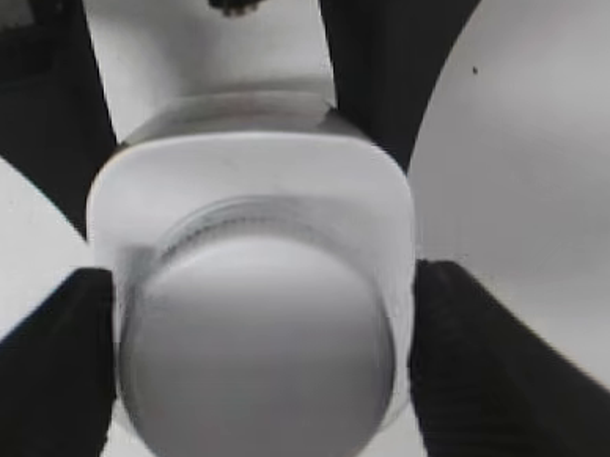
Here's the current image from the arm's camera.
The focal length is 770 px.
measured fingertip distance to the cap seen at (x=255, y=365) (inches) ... 0.6
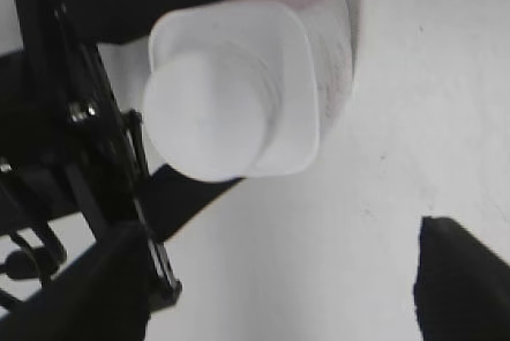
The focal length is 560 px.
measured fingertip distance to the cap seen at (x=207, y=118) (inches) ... 2.1
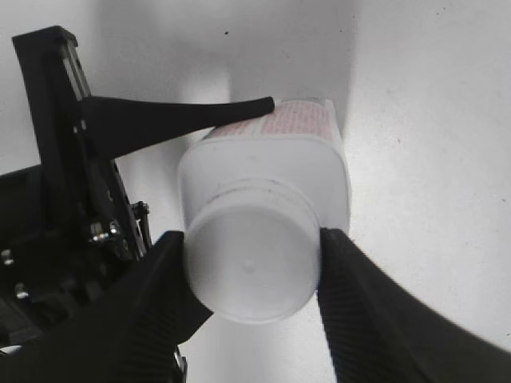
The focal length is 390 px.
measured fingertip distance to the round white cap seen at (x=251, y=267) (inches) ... 0.6
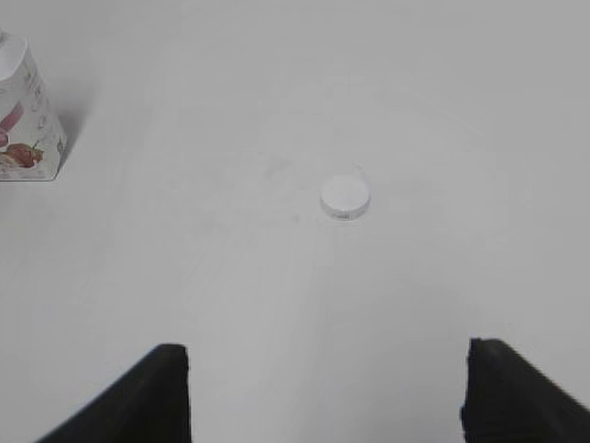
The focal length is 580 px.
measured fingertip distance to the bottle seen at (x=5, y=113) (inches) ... 14.9
